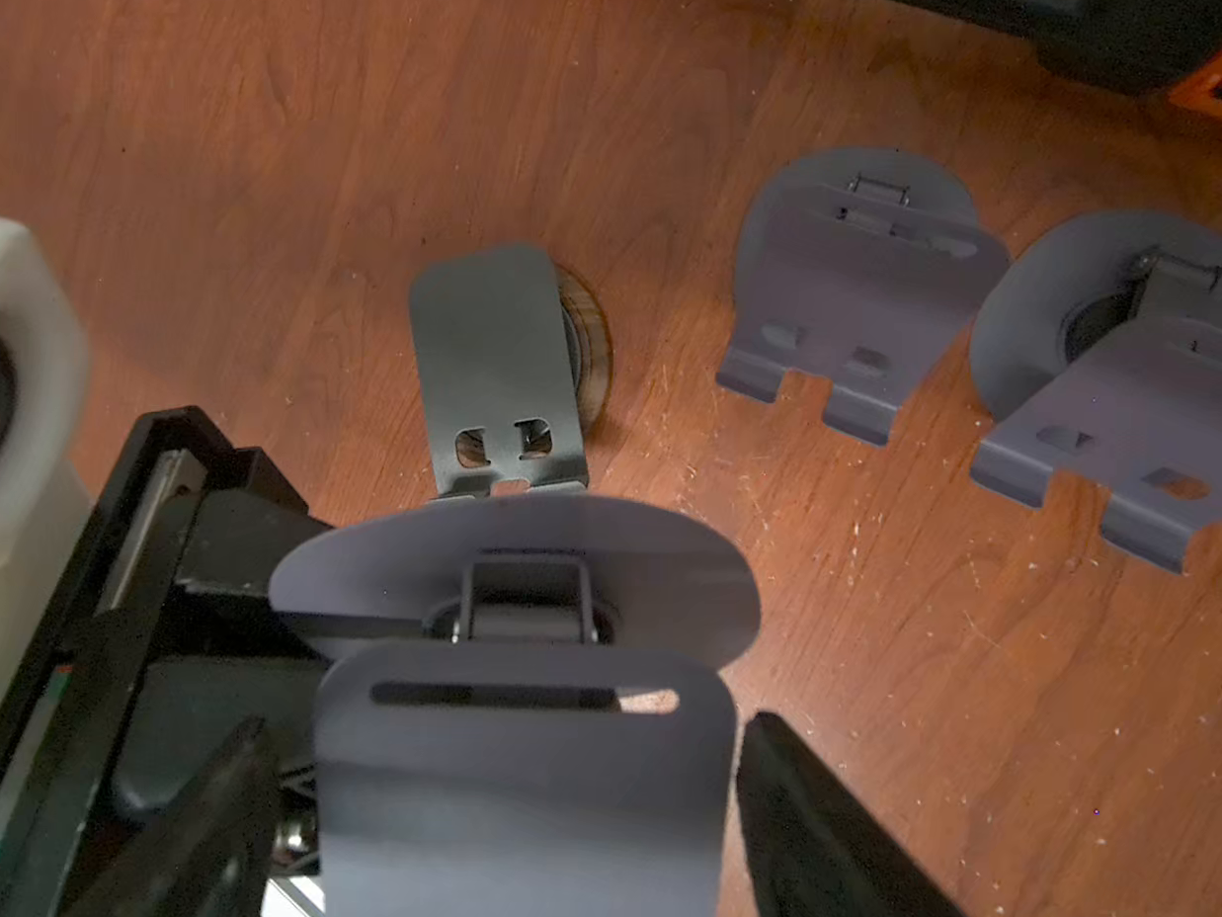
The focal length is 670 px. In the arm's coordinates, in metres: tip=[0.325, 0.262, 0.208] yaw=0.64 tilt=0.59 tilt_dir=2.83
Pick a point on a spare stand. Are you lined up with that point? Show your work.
Spare stand: at (502, 360)
Spot straight below the gripper: (517, 757)
Gap right in the picture ≈ -0.072 m
Gap up in the picture ≈ 0.059 m
Picture right, in the arm's axes = (cos(yaw), sin(yaw)) = (cos(0.64), sin(0.64)) = (0.802, 0.597)
Picture up, in the arm's axes = (-sin(yaw), cos(yaw)) = (-0.597, 0.802)
Move = gap right × picture right + gap up × picture up = -0.072 × (0.802, 0.597) + 0.059 × (-0.597, 0.802) = (-0.093, 0.004) m
Target = tip + move = (0.325, 0.262) + (-0.093, 0.004) = (0.232, 0.266) m
Distance to move = √((-0.093)² + 0.004²) = 0.093 m
Lined up (within 0.02 m)? 0.093 ≥ 0.02, so no
